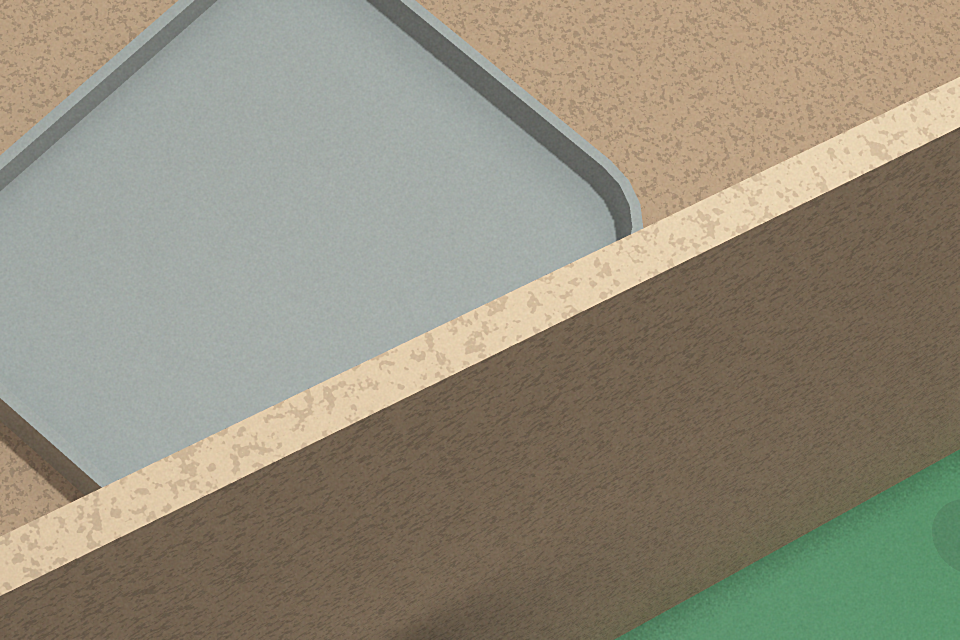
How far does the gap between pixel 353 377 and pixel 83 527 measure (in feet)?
0.102

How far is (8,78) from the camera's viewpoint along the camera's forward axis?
486 mm

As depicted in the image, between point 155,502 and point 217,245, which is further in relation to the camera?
point 217,245

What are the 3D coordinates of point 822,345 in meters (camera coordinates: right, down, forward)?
(0.047, 0.004, 0.323)

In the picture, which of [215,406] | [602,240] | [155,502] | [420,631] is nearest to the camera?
[155,502]

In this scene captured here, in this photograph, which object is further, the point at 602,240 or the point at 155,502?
the point at 602,240

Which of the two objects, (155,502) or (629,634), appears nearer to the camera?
(155,502)

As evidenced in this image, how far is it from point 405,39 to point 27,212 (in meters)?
0.091

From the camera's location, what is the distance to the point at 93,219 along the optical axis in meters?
0.473

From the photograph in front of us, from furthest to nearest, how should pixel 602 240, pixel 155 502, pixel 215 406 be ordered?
pixel 602 240 → pixel 215 406 → pixel 155 502

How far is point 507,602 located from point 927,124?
131mm

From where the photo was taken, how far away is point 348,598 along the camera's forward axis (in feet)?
0.985

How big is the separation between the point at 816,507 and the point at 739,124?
0.099 meters

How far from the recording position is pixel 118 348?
46.2cm

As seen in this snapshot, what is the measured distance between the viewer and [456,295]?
0.480m

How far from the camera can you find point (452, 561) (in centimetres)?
31.5

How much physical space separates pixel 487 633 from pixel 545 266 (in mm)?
125

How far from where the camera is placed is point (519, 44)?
0.511 metres

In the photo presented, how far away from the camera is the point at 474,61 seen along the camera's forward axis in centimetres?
49.3

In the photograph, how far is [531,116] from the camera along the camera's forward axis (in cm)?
49.3

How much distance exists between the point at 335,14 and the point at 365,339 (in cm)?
7.6

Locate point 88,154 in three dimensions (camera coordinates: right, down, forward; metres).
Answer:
(-0.080, -0.034, 0.478)

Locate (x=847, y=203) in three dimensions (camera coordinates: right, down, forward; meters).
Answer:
(0.041, -0.013, 0.262)
